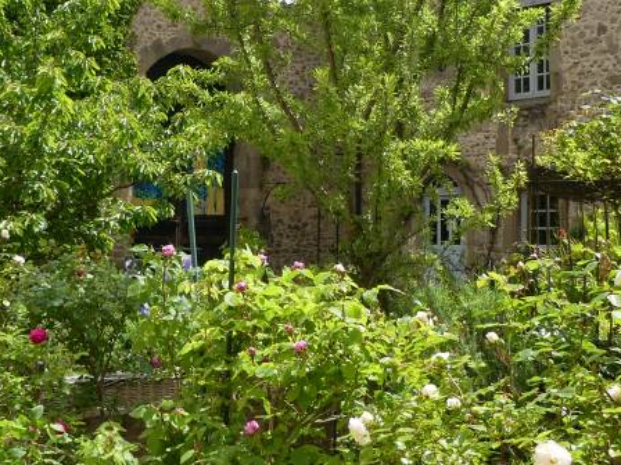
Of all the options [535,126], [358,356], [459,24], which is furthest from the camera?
[535,126]

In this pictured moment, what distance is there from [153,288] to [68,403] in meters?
1.49

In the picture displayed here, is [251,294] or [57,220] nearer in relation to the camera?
[251,294]

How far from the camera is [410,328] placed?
2.95 meters

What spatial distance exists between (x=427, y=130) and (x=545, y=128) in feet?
25.9

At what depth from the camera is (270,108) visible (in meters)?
6.79

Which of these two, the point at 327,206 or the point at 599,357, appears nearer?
the point at 599,357

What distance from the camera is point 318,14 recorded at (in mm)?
6617

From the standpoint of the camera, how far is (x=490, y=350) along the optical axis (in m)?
6.22

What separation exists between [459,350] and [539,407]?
365 cm

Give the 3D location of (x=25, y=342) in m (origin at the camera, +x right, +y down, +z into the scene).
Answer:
(-1.40, 0.54, 4.80)

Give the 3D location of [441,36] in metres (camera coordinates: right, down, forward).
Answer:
(0.89, -1.33, 6.53)

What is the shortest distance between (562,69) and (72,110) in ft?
29.2

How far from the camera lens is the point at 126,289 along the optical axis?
17.8 ft

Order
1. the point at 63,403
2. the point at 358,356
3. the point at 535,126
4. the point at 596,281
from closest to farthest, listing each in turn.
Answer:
the point at 358,356
the point at 596,281
the point at 63,403
the point at 535,126

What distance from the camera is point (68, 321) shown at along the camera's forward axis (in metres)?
5.33

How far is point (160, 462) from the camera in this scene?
2667 millimetres

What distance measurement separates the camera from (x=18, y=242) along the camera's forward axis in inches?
261

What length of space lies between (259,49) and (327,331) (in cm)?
465

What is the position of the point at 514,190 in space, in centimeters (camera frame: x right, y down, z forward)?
(153, -32, 730)

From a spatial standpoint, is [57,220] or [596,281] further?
[57,220]

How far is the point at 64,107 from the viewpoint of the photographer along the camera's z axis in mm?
6777

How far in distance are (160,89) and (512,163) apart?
773 centimetres
